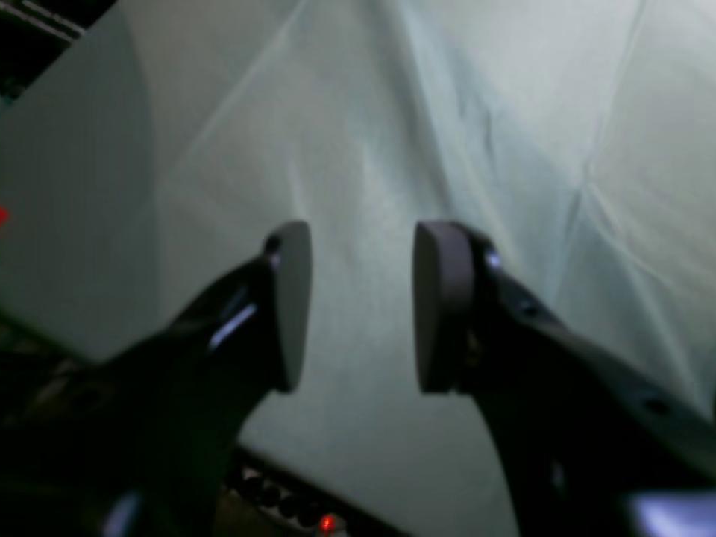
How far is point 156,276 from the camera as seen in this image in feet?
0.754

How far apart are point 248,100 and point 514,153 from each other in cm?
18.5

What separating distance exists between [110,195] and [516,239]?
251 millimetres

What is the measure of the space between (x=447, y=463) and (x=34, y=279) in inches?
9.64

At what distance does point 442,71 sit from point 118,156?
22.7 centimetres

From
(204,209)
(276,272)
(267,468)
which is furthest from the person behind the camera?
(204,209)

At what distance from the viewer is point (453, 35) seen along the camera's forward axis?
311mm

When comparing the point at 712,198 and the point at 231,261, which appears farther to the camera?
the point at 712,198

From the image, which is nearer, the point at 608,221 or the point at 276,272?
the point at 276,272

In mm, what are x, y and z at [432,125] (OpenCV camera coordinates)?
(52, -99, 282)

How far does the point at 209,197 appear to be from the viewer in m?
0.248

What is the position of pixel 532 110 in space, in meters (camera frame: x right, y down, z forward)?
(0.129, -0.116, 0.296)

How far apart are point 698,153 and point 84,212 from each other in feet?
1.397

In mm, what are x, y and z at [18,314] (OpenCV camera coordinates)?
(-180, 24, 217)

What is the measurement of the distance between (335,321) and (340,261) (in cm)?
3.6

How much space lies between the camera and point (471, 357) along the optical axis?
94mm

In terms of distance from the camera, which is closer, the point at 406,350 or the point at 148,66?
the point at 406,350

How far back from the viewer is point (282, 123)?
27.0cm

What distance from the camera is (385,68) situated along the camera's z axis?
0.293m

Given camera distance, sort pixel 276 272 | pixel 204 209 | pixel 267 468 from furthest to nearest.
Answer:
pixel 204 209
pixel 267 468
pixel 276 272

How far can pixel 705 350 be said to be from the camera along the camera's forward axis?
25.0 centimetres

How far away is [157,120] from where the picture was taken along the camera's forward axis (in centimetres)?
26.2

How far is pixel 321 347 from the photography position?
0.227m
